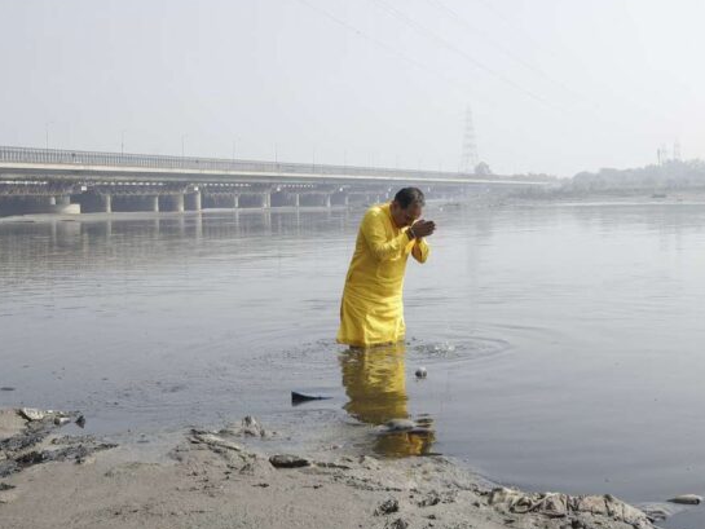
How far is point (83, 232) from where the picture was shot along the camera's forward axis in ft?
151

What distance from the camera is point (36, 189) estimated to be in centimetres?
7809

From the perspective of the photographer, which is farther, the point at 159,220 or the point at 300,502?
the point at 159,220

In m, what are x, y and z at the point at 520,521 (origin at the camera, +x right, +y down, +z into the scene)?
(0.83, 1.27, 4.50)

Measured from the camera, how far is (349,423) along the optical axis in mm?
6893

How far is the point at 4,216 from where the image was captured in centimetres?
7742

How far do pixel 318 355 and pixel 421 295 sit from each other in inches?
232

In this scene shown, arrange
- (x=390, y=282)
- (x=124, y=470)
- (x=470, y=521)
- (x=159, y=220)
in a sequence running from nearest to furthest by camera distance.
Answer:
1. (x=470, y=521)
2. (x=124, y=470)
3. (x=390, y=282)
4. (x=159, y=220)

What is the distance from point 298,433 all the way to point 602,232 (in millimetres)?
30525

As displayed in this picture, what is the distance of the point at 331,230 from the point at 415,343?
34526mm

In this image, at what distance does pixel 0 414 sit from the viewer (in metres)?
7.34

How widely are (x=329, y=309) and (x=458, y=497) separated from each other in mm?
9003

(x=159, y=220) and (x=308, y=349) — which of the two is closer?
(x=308, y=349)

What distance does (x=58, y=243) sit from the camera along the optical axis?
3511cm

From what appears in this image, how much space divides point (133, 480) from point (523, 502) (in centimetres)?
223

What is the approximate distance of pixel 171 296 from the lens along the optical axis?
1632 centimetres

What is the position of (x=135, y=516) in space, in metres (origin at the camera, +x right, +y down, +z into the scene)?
(-1.09, 1.27, 4.63)

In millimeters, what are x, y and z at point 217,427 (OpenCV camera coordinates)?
(-998, 1211, 6830)

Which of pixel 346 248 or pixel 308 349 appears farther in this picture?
pixel 346 248

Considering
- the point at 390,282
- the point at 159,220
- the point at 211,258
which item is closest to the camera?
the point at 390,282

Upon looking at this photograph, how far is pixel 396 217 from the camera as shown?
9277mm

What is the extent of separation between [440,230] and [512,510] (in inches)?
1485

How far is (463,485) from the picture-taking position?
5.23 meters
